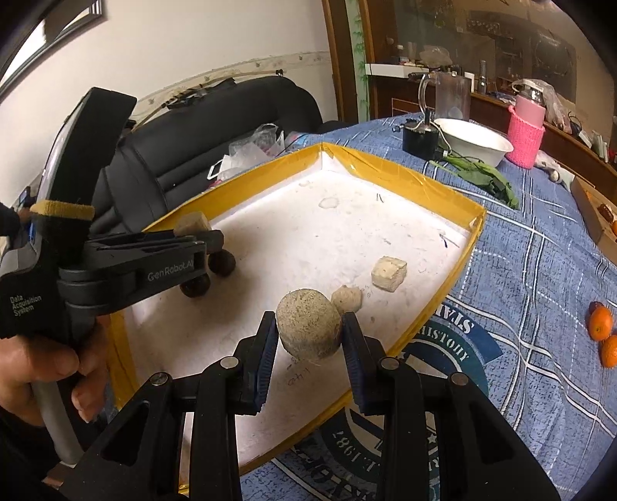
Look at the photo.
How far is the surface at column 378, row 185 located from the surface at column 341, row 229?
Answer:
0.085 meters
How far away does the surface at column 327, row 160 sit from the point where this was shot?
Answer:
0.304 meters
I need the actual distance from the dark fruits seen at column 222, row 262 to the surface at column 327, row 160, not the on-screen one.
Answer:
0.200 meters
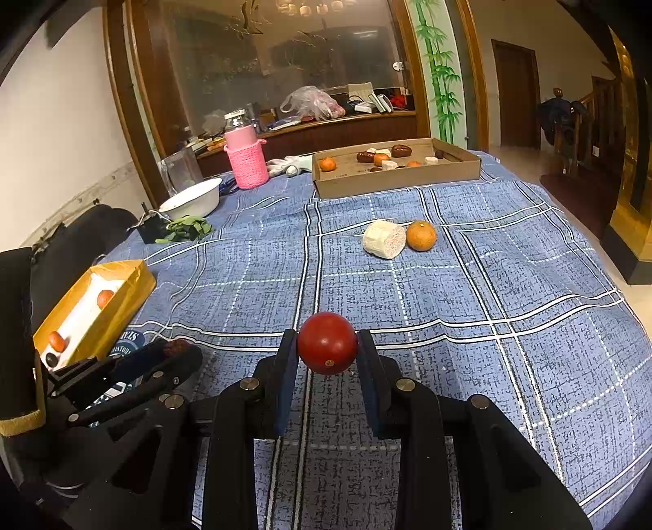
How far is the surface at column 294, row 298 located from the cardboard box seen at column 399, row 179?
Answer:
0.263 meters
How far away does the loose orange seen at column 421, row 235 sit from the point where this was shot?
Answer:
0.228 meters
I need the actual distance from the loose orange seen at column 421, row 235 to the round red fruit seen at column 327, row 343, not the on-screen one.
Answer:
0.168 meters
